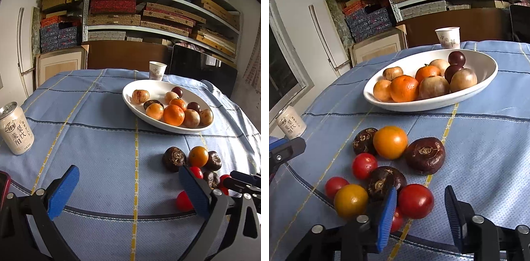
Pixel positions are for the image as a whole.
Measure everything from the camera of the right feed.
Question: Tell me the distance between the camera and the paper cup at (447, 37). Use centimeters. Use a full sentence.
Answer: Measured from the camera, the paper cup at (447, 37) is 37.8 centimetres away.

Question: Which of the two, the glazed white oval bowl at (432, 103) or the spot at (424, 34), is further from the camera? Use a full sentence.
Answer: Between the glazed white oval bowl at (432, 103) and the spot at (424, 34), the greater distance from the camera belongs to the spot at (424, 34).

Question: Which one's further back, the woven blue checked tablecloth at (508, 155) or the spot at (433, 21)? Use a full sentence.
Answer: In terms of distance to the camera, between the woven blue checked tablecloth at (508, 155) and the spot at (433, 21) the larger belongs to the spot at (433, 21).

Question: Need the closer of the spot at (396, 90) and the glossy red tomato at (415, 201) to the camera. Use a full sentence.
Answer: In the depth comparison of the spot at (396, 90) and the glossy red tomato at (415, 201), the closer one is the glossy red tomato at (415, 201).

